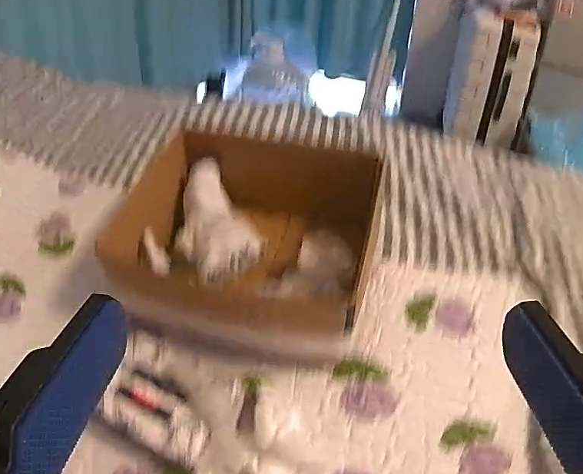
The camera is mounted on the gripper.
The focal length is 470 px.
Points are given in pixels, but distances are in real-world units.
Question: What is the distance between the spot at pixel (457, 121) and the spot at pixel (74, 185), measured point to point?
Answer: 155.7 cm

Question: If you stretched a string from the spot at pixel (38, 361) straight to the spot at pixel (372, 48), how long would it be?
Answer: 223.8 cm

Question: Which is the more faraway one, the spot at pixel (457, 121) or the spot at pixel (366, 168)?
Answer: the spot at pixel (457, 121)

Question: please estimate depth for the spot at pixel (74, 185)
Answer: 56.2 cm

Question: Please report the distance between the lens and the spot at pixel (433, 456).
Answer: 35.7 cm

